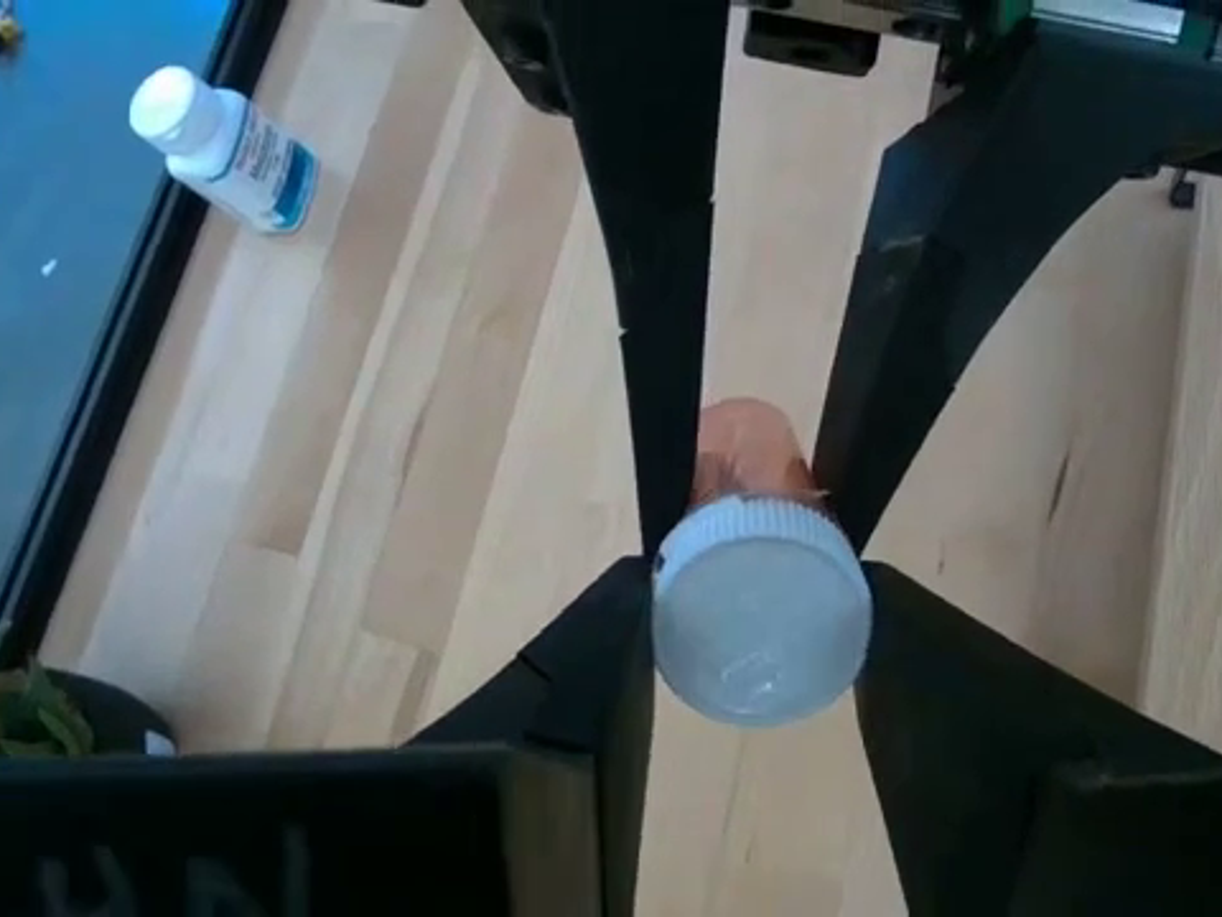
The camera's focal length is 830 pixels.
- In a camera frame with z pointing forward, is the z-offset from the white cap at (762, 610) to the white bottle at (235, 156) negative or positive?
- Positive.
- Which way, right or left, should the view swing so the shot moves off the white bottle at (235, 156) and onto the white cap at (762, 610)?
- Right.
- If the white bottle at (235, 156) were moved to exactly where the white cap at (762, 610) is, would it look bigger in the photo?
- Yes.
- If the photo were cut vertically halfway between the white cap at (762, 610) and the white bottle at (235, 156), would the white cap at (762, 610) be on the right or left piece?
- Right.
